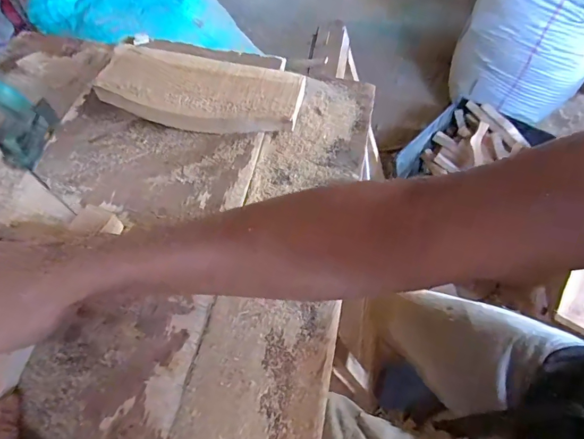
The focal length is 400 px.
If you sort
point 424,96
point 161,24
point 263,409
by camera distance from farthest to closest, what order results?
point 424,96 → point 161,24 → point 263,409

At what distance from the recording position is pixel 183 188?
1.415 ft

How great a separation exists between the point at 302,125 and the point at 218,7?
3.262ft

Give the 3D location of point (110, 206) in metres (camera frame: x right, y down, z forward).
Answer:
(-0.186, -0.013, 0.419)

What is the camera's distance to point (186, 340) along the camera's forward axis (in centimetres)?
34.3

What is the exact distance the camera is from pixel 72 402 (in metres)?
0.32

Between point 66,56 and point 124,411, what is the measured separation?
1.638ft

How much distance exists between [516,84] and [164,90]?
48.55 inches

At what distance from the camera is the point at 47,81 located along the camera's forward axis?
1.761 ft

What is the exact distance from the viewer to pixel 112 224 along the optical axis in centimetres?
38.9

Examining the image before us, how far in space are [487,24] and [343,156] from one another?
3.529ft

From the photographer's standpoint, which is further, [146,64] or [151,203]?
[146,64]

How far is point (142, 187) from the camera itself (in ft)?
1.42

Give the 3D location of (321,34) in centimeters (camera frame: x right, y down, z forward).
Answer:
(8.0, -50.0, 107.0)

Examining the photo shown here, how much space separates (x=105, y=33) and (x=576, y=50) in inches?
54.17

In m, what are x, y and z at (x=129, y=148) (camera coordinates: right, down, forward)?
(-0.185, -0.081, 0.463)

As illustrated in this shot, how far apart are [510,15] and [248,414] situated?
1339 millimetres

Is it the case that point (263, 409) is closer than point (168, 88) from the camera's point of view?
Yes

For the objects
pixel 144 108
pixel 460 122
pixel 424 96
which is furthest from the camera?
pixel 424 96

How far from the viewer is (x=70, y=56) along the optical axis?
577mm

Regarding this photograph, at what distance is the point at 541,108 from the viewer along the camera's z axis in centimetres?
132.0

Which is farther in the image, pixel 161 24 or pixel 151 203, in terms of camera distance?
pixel 161 24

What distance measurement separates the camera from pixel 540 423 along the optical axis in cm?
46.4
